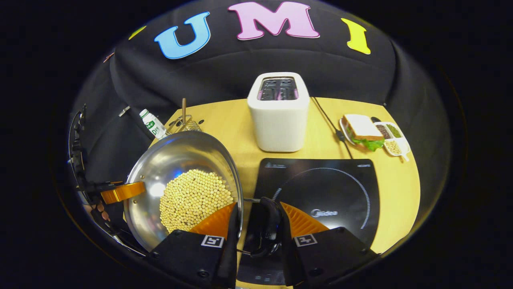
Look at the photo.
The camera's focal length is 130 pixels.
Question: Give your best guess for how wide the white toaster is.
Answer: ~11.2 cm.

Question: how far away is the sandwich plate from the camera in this shot
Answer: ~26.6 cm.

Question: how far is it the sandwich plate at x=363, y=132 to the induction cooktop at x=320, y=189
Answer: ~22.8 cm.

